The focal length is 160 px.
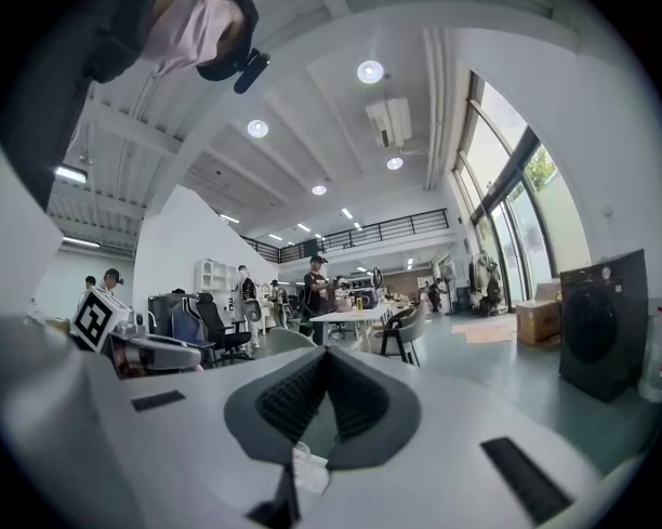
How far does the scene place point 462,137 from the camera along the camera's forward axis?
8.877 ft

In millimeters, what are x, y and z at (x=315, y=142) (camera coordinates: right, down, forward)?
(-422, -3328, 3829)

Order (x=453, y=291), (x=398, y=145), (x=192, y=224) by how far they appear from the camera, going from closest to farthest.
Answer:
(x=192, y=224), (x=398, y=145), (x=453, y=291)

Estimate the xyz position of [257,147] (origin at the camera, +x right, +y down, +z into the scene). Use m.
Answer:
(-1.935, -3.109, 3.583)

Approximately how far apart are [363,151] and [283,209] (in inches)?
135.28

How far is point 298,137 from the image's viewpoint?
11.312ft

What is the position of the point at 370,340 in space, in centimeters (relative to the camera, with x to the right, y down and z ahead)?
(35.5, 68.1, 137.3)

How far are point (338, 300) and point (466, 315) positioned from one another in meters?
3.739

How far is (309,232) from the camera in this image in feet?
19.636

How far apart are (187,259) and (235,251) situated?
4.306 feet

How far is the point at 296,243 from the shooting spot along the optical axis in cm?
616.5

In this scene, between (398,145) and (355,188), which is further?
(355,188)

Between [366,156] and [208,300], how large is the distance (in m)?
5.288

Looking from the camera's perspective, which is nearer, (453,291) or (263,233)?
(453,291)

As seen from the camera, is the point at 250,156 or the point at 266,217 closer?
the point at 250,156

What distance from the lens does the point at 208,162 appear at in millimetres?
3750

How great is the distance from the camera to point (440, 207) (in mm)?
4645

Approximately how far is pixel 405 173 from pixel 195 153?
229.42 inches

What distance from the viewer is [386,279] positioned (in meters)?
5.799

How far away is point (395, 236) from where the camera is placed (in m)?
5.113

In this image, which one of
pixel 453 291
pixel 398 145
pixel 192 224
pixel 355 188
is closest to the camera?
pixel 192 224

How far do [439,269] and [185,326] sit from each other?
264.75 inches

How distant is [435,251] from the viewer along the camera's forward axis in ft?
16.883
